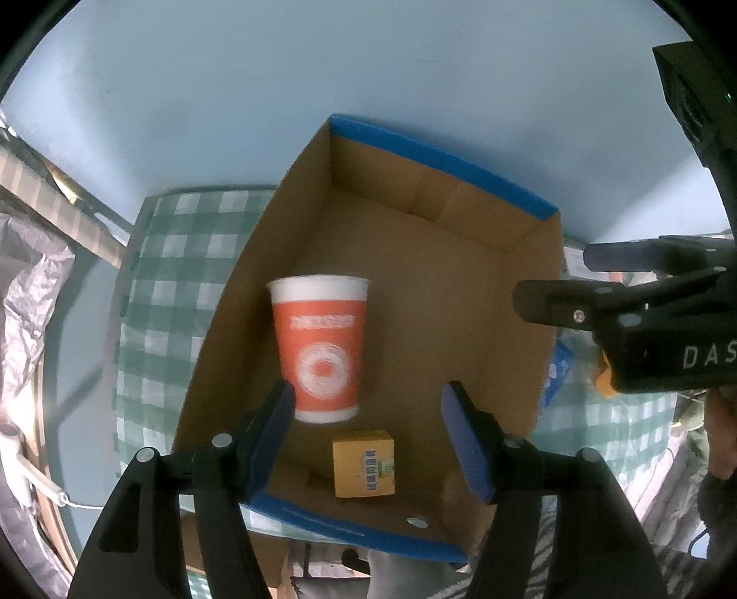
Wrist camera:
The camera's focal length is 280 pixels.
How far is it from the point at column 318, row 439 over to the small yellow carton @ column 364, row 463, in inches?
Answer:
Straight-line distance, the point at column 318, row 439 to the small yellow carton @ column 364, row 463: 2.4 in.
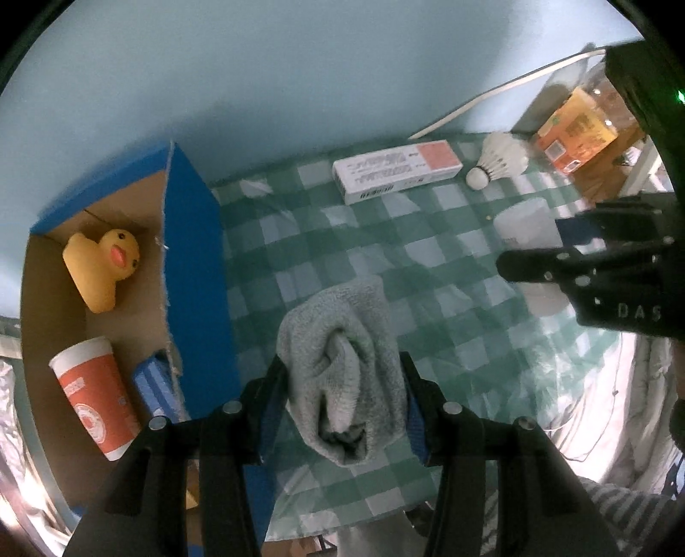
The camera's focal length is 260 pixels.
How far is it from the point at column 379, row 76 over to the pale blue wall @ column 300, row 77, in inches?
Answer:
Straight-line distance, the point at column 379, row 76 to the pale blue wall @ column 300, row 77: 3.1 in.
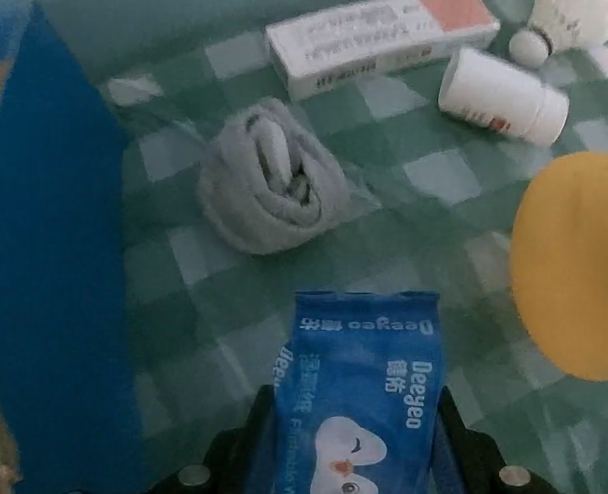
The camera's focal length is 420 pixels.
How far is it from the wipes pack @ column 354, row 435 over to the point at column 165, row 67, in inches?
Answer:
Straight-line distance, the wipes pack @ column 354, row 435 to the point at column 165, row 67: 8.8 in.
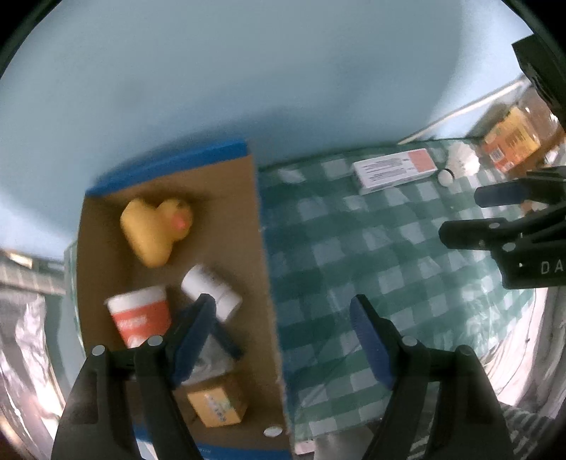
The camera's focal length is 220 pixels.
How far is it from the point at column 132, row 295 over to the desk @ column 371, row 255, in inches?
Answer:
Straight-line distance, the point at column 132, row 295 to the desk @ column 371, row 255: 11.2 in.
